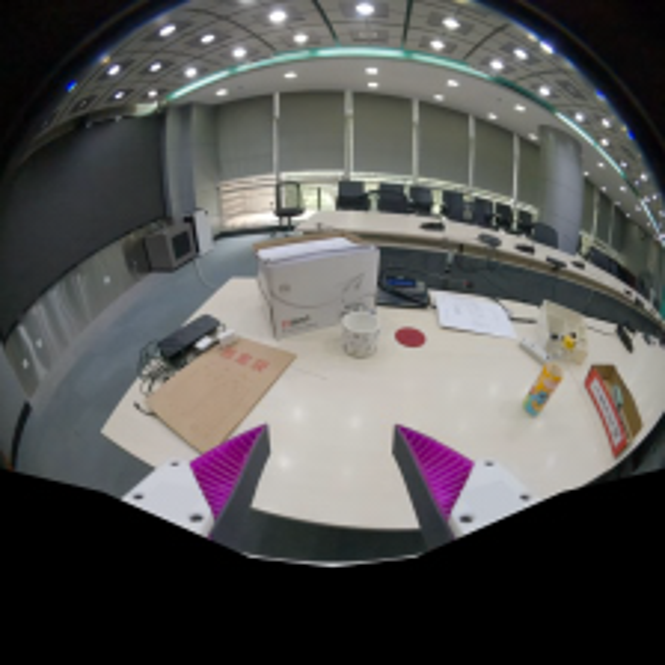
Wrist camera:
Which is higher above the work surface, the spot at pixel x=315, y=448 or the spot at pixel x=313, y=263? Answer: spot at pixel x=313, y=263
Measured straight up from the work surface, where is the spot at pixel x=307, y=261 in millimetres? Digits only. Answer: 218
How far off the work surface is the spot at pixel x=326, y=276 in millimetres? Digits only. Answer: 168
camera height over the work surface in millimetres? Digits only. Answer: 431
